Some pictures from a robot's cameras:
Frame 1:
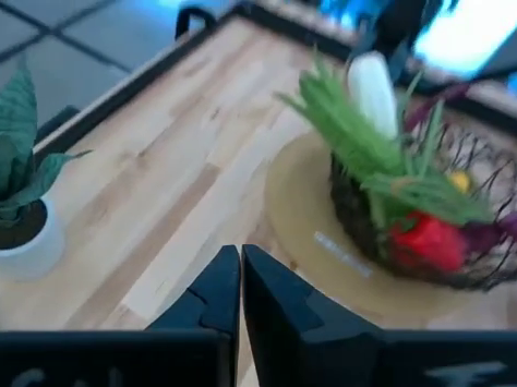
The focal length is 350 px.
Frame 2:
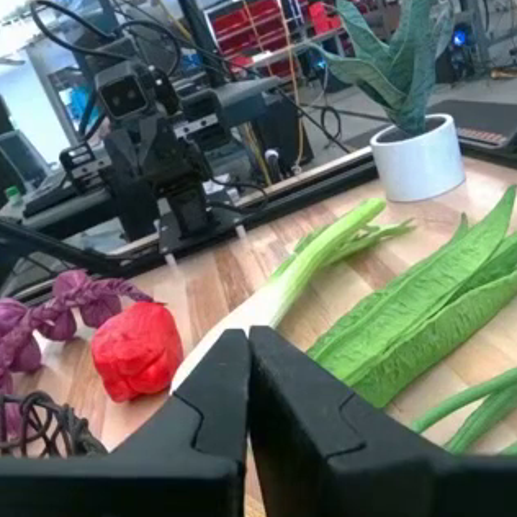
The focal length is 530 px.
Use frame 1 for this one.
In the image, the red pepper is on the right.
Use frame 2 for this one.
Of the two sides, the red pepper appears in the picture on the left.
